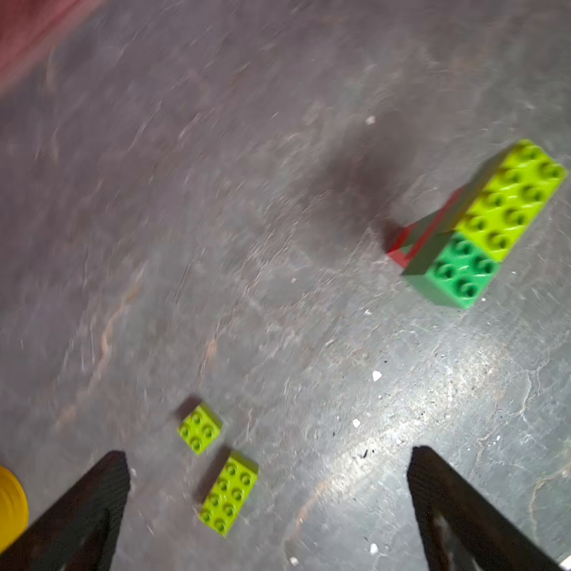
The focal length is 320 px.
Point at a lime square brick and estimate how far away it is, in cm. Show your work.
Position in the image: (201, 429)
Endpoints: (186, 442), (214, 414)
Apparent span = sqrt((214 - 186)^2 + (442 - 414)^2) = 40 px
True span ≈ 3.6 cm
Distance = focal length * true span / apparent span = 320 * 3.6 / 40 = 28.8 cm
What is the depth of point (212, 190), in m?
0.33
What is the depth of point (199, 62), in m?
0.34
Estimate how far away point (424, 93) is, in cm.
32.3
